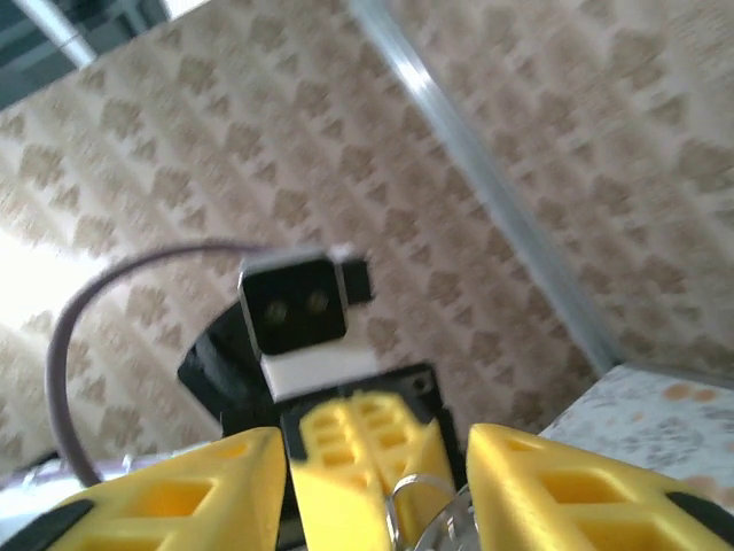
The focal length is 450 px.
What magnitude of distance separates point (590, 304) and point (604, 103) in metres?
0.41

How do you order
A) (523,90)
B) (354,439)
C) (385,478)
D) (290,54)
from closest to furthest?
(385,478)
(354,439)
(523,90)
(290,54)

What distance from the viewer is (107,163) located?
71.7 centimetres

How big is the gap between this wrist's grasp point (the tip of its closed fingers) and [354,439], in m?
0.06

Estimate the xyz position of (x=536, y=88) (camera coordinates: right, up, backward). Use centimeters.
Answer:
(22.6, 25.4, -60.7)

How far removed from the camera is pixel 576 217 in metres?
0.70

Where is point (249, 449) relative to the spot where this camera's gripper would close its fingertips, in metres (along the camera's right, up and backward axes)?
(-0.023, 0.005, 0.014)

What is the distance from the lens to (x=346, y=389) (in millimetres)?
191

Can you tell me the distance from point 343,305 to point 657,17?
1.459ft

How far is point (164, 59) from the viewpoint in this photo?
0.74m

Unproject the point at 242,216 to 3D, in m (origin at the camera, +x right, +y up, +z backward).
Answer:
(-0.216, 0.099, -0.756)

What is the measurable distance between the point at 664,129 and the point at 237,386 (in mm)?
510

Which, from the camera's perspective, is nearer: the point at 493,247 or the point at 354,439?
the point at 354,439

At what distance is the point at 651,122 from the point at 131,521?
1.939ft

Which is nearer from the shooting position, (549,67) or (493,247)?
(549,67)

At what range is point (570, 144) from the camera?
61.7 centimetres

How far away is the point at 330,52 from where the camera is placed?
0.79 m

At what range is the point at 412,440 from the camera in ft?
0.48

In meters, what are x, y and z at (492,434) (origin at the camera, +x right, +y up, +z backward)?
(0.023, -0.029, -0.082)

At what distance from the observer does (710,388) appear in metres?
0.61

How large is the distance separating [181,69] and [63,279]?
0.39m

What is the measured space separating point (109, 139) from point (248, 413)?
700 millimetres

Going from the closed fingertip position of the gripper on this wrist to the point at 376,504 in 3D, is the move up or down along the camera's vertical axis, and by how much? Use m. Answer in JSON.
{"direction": "down", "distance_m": 0.027}

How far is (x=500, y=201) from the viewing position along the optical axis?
0.81 metres

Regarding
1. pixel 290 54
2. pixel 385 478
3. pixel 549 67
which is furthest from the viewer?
pixel 290 54

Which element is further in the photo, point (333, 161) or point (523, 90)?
point (333, 161)

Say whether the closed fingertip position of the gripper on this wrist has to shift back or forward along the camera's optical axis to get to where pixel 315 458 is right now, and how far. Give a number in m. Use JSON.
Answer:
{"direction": "forward", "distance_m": 0.051}
